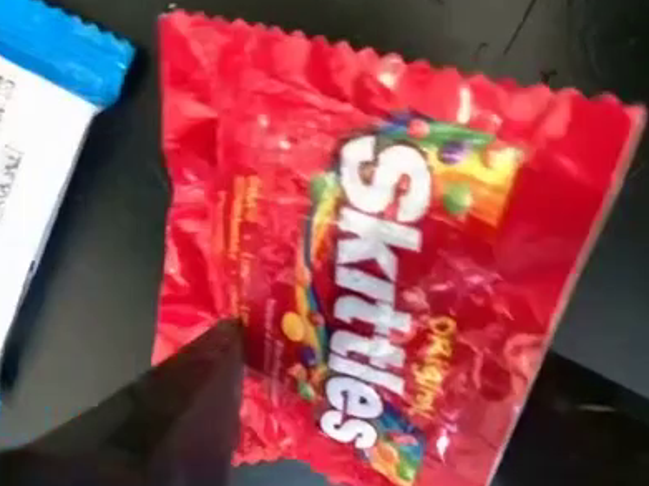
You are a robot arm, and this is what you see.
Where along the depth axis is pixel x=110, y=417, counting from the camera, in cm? About 6.3 cm.
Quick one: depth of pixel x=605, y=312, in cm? About 11.5 cm.
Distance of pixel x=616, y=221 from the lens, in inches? About 4.3 in.
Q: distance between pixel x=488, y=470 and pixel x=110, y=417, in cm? About 5.4 cm.
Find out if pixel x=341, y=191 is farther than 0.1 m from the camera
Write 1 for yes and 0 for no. 0
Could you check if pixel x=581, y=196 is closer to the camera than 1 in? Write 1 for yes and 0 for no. 0
